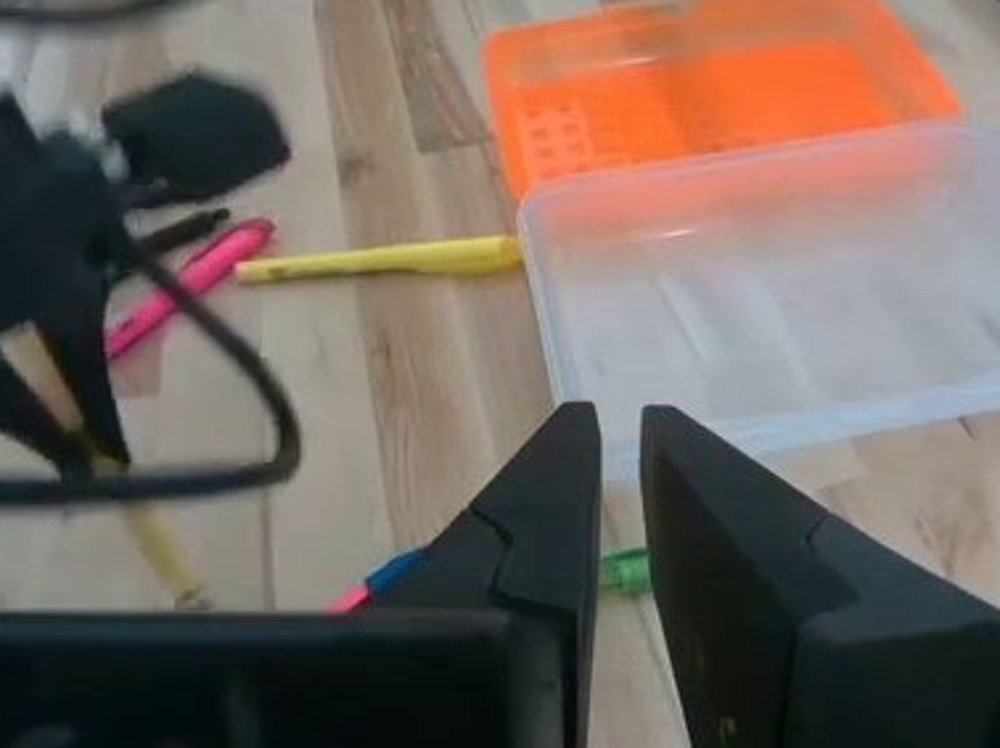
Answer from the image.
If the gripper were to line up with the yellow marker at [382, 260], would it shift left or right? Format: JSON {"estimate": "left"}
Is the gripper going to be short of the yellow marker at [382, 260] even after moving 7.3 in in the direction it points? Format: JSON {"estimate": true}
